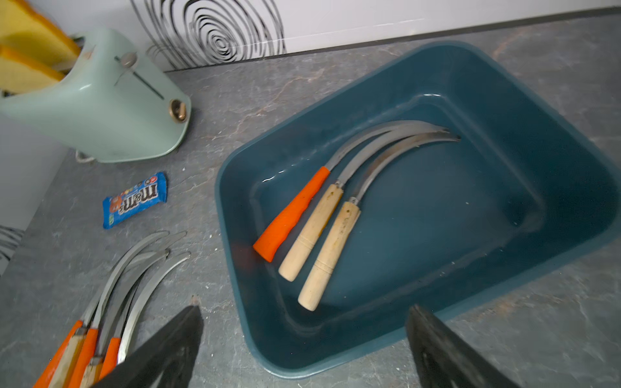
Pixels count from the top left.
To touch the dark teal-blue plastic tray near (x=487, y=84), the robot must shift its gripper 202 millimeters to the right, 81 millimeters up and 207 millimeters forward.
